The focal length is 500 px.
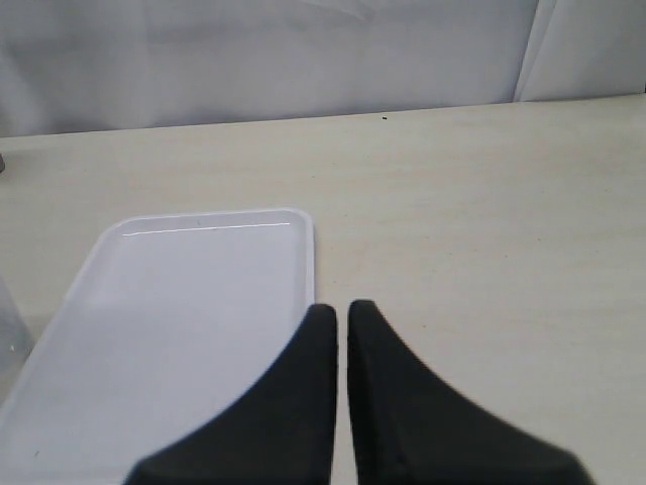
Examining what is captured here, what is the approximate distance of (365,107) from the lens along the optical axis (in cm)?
68.4

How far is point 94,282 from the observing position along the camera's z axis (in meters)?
0.42

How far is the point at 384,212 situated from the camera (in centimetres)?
48.5

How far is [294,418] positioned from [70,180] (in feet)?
1.95

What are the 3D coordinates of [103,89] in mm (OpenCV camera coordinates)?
(-293, -179, 672)

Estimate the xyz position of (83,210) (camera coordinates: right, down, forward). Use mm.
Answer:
(-248, -13, 522)

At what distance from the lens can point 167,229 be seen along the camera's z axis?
0.48m

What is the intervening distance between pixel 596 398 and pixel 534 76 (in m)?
0.47

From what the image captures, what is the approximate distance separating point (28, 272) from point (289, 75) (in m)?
0.39

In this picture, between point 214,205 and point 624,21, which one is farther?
point 624,21

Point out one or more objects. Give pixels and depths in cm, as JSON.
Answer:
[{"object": "tray", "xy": [182, 303], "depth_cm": 39.5}]

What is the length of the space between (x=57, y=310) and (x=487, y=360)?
326mm

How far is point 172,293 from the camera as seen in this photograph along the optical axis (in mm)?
405

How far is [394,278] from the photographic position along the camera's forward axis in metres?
0.40

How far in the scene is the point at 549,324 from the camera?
35.4cm

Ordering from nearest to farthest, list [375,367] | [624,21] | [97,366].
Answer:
[375,367] < [97,366] < [624,21]

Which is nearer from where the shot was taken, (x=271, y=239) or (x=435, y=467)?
(x=435, y=467)

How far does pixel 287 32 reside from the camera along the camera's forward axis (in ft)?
2.04
